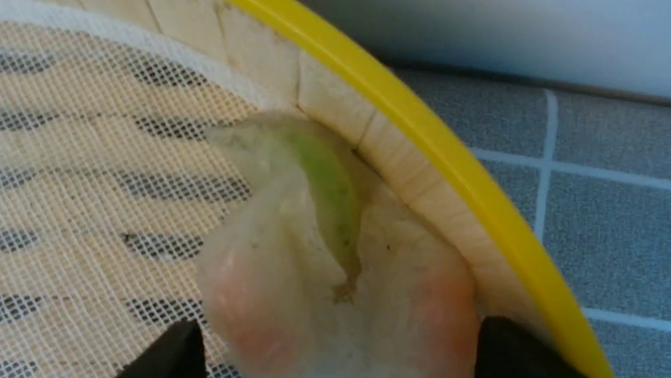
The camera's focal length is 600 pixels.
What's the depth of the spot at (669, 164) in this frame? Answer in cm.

16.1 cm

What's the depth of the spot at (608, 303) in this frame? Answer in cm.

15.4 cm

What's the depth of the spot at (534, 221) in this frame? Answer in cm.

15.5 cm

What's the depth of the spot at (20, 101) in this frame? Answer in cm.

13.8 cm

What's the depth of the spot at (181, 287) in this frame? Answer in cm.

13.3 cm

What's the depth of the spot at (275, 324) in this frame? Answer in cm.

11.6 cm

